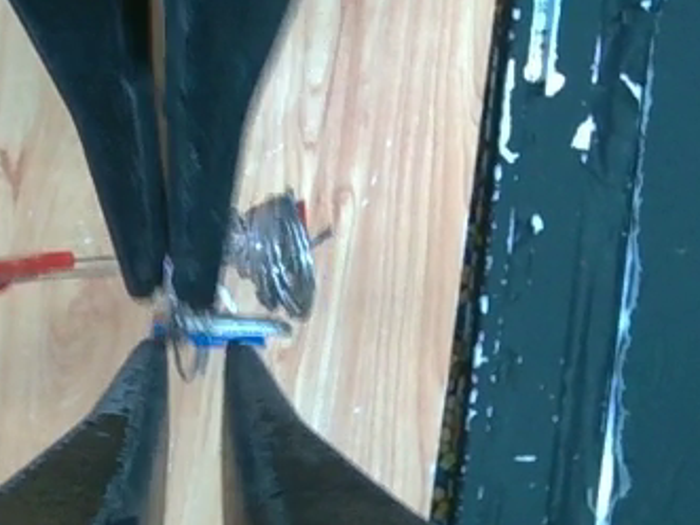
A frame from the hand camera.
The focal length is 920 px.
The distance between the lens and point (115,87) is 10 centimeters.
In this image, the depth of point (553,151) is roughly 43 centimeters.
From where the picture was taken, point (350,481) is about 9 centimeters away.
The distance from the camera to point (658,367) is 43 centimeters.
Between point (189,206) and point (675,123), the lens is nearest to point (189,206).
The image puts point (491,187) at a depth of 42 centimeters.
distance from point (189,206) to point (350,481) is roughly 4 centimeters
